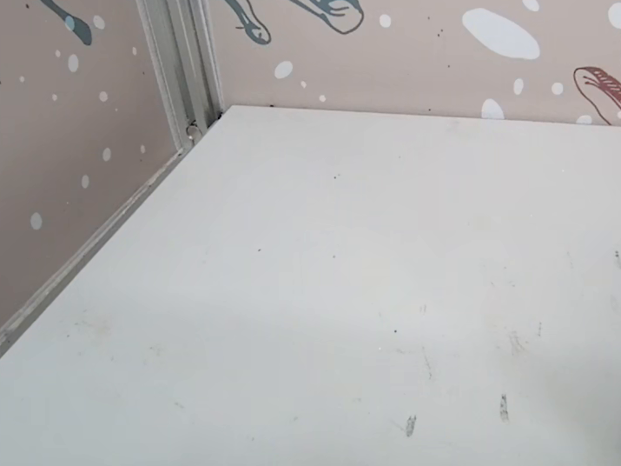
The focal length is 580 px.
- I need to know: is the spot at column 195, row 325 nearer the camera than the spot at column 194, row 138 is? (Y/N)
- Y
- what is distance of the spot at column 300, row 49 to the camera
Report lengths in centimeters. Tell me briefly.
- Looks like 51.1cm.
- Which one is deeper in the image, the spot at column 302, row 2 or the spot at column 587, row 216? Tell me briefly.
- Looks like the spot at column 302, row 2.
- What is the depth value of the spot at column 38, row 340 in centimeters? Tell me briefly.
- About 31.4cm from the camera.
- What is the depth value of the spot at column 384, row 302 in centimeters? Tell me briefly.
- Somewhere near 29.9cm.
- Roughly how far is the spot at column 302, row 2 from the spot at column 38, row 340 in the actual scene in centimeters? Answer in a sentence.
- That's roughly 31.7cm.
